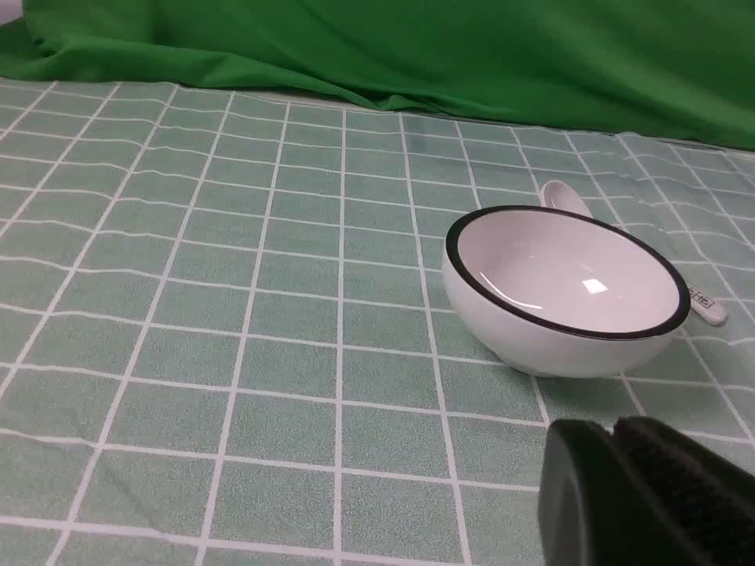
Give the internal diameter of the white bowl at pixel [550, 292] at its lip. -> 10.5 centimetres
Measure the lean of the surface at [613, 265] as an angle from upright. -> 41°
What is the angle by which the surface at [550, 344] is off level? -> 77°
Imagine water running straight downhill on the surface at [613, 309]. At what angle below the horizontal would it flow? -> 41°
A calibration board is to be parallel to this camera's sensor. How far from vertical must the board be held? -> 34°
